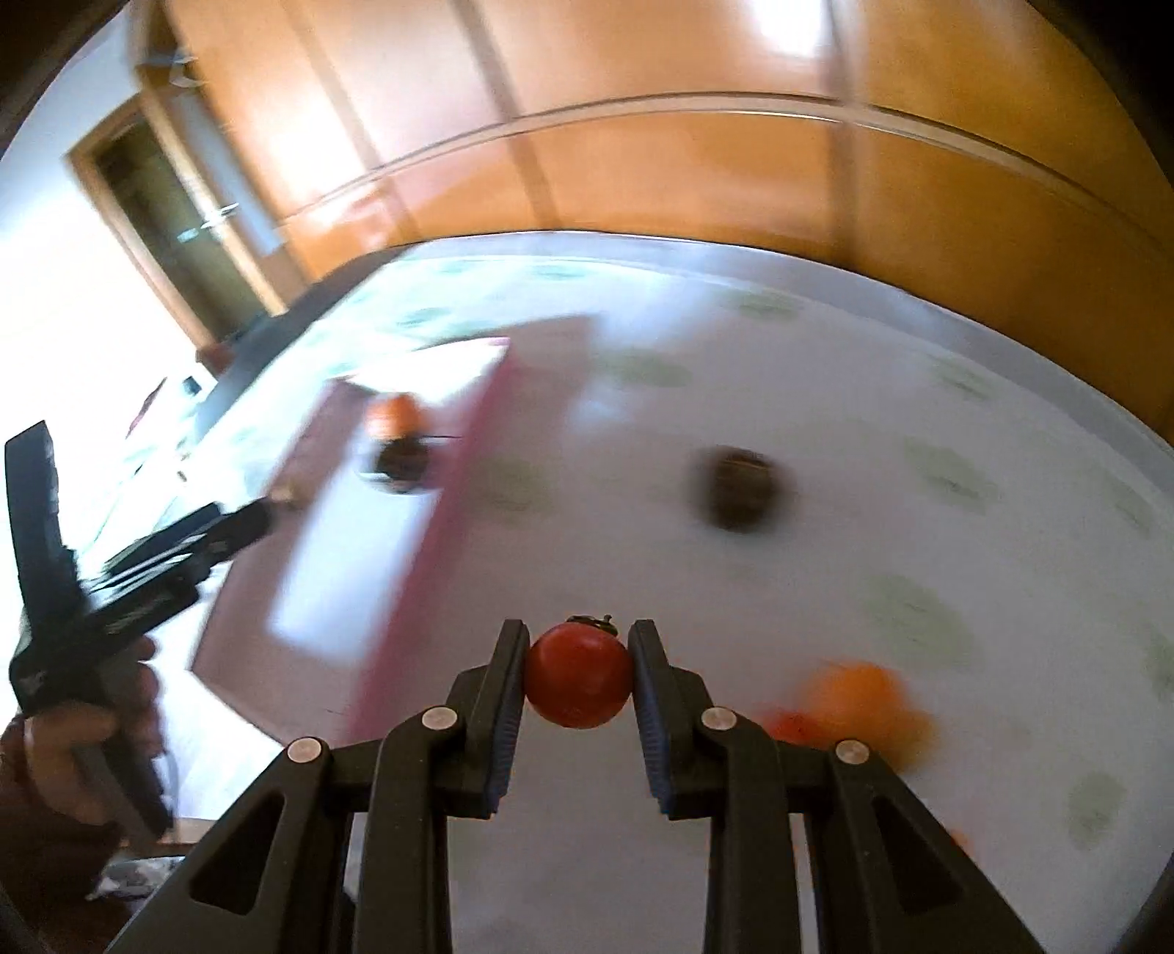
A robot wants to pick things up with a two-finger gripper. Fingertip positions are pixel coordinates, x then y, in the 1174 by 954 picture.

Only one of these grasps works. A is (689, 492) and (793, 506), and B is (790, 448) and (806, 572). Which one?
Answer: A

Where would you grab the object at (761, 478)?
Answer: [[685, 494], [798, 505]]

